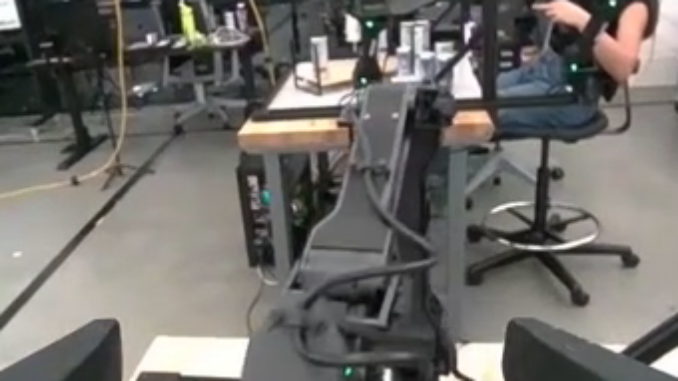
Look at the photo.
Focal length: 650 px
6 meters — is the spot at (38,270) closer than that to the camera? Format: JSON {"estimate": true}
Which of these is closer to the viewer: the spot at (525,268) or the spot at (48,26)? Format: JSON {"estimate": "spot at (525,268)"}
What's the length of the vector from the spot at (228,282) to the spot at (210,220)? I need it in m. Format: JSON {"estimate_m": 0.75}
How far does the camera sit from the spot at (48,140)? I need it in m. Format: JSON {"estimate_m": 5.02}
